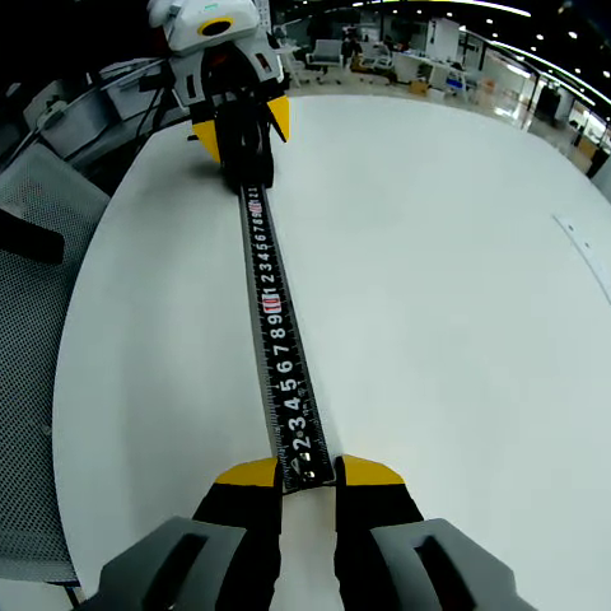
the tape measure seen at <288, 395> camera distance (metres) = 0.132
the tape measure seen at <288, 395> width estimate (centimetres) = 2.4
